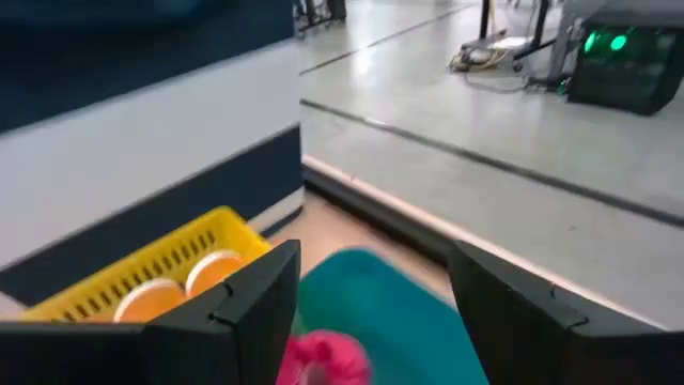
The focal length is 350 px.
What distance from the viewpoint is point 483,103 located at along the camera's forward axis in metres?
2.345

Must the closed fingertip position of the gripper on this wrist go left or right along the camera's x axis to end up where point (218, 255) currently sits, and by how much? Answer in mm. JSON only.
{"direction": "left", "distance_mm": 98}

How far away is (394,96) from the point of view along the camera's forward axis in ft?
8.524

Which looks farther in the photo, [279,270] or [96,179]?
[96,179]

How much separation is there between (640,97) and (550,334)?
2415 millimetres

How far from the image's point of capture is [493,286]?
3.13 inches

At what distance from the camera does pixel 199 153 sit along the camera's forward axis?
0.238m

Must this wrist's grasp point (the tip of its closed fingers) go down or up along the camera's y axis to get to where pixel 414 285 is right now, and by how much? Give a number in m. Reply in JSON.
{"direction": "down", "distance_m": 0.030}

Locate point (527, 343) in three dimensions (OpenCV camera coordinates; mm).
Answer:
(36, 29, 68)

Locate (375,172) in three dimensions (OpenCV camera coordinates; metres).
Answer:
(0.182, -0.114, 1.872)

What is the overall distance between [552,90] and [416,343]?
2609 millimetres

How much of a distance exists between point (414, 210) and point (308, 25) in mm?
4417

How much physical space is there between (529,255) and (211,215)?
54.19 inches

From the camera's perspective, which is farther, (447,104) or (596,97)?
(447,104)

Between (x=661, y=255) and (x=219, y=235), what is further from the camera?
(x=661, y=255)

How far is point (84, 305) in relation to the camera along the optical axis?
22.5 cm

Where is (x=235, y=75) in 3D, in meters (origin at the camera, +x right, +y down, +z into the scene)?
(-0.070, -0.079, 0.230)

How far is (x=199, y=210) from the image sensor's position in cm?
25.9

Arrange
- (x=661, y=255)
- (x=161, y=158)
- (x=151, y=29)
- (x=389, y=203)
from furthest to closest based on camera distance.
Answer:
1. (x=661, y=255)
2. (x=389, y=203)
3. (x=161, y=158)
4. (x=151, y=29)

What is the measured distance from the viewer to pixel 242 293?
0.069 m

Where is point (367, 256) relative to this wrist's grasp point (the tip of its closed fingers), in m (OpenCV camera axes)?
(0.004, 0.018, 0.096)

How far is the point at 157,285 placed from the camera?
0.231 m

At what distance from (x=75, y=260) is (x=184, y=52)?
0.145m

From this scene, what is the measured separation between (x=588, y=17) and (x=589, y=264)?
5.072 ft

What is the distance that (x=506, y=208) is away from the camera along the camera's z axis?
61.16 inches

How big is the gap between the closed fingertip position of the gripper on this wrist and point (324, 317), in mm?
121

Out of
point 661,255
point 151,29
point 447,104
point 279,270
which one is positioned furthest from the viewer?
point 447,104
